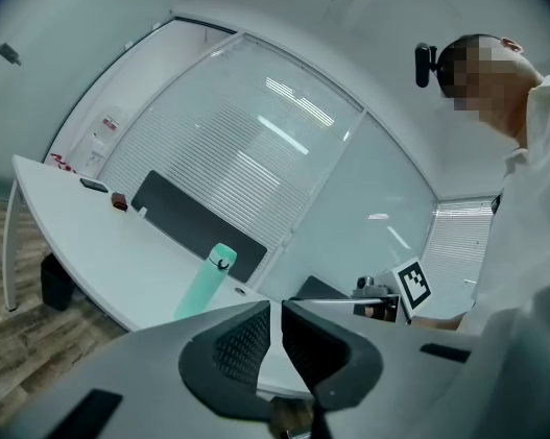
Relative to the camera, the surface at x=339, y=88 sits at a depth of 1062 mm.
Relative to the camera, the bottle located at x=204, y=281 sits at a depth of 333 mm.
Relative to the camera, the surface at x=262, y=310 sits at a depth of 93 mm.
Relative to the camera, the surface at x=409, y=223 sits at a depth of 1173 mm.
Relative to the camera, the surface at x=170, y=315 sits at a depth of 320 mm.
